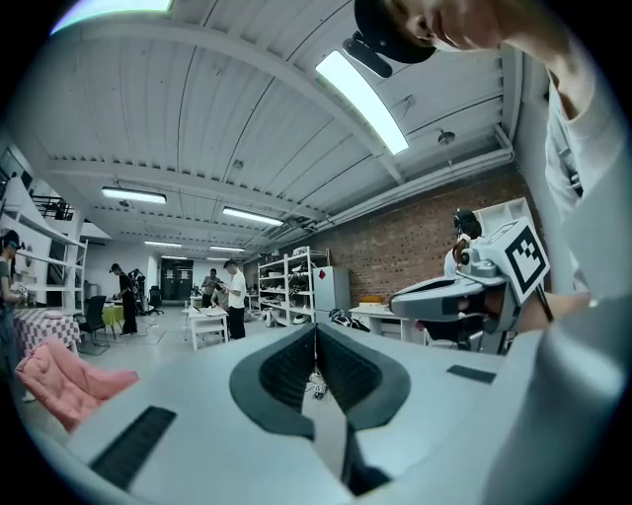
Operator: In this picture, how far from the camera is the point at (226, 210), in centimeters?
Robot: Estimated at 235.2 centimeters.
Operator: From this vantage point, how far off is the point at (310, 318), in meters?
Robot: That's 3.514 meters.
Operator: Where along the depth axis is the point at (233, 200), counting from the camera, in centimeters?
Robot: That's 271.5 centimeters.
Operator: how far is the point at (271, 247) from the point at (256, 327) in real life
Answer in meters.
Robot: That's roughly 3.018 meters.
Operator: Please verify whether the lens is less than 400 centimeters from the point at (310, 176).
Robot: yes
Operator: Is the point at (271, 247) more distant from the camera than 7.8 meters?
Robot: no
